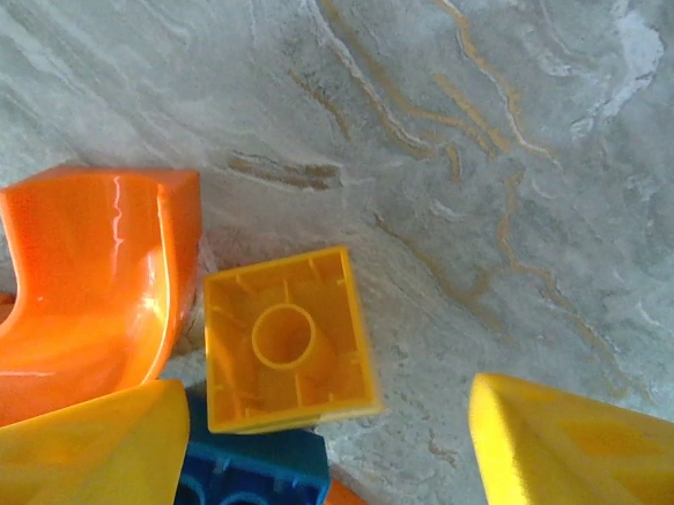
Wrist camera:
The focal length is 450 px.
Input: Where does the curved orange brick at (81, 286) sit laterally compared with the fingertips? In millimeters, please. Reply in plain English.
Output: To be in line with the curved orange brick at (81, 286), the fingertips should slide 54 mm to the left.
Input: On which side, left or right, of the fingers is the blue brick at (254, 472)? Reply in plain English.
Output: To reach the blue brick at (254, 472), the hand has to go left.
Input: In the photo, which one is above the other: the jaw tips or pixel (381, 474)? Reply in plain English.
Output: The jaw tips appear above pixel (381, 474) in the photo.
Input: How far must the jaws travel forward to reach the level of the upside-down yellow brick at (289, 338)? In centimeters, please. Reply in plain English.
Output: Ignoring sideways offset, the upside-down yellow brick at (289, 338) is ahead of the fingertips along the tool axis by 0.9 cm.
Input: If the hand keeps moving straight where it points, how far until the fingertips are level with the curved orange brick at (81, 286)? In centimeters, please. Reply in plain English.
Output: In the gripper's forward direction, the gap from the tips to the curved orange brick at (81, 286) measures 1.4 cm.
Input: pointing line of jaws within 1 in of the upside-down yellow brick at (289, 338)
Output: yes
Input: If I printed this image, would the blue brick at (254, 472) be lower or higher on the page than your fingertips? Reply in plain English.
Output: In the image, the blue brick at (254, 472) appears lower than the fingertips.
